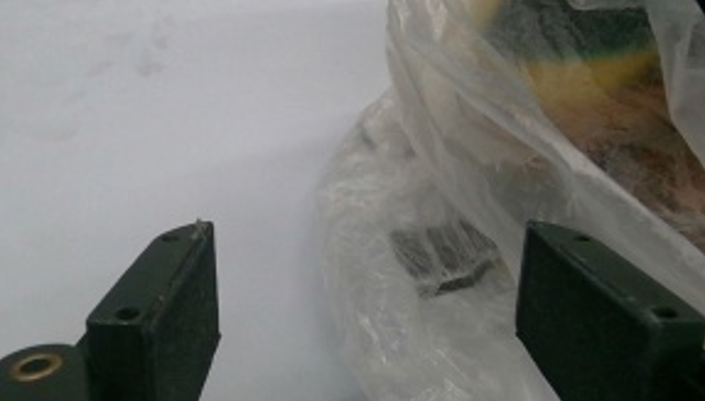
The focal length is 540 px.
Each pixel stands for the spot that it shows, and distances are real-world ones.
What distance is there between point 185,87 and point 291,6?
9.5cm

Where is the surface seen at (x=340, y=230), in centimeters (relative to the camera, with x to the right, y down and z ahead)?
(-0.4, 1.0, 18.0)

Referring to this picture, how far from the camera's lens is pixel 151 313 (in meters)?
0.067

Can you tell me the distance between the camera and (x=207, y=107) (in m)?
0.225

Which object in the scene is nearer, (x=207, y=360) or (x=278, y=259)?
(x=207, y=360)

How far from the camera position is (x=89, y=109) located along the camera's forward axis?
214 millimetres

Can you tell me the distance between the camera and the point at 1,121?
0.202 meters

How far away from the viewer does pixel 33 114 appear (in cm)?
20.7

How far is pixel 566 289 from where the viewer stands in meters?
0.088

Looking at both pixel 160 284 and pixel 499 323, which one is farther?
pixel 499 323

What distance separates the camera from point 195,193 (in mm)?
189

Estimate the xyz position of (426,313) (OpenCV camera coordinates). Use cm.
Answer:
(2.2, 3.4, 16.1)

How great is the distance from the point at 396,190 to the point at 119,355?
143mm

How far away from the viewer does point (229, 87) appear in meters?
0.237

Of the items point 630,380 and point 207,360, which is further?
point 207,360

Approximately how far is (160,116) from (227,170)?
0.141 ft

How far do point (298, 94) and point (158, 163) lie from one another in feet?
0.237
